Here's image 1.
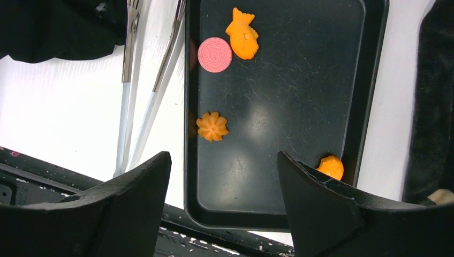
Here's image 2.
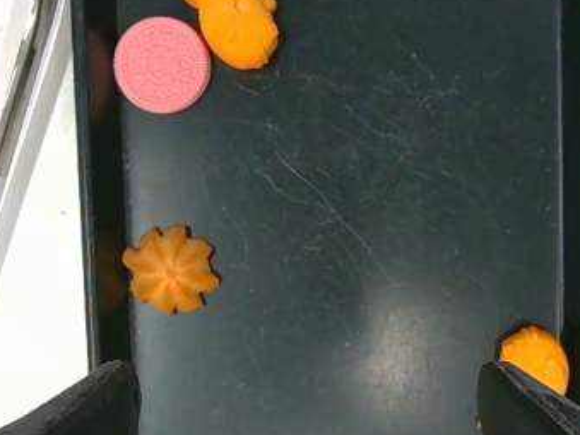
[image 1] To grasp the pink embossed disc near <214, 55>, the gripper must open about five centimetres.
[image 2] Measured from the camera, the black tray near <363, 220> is thirty-six centimetres away.
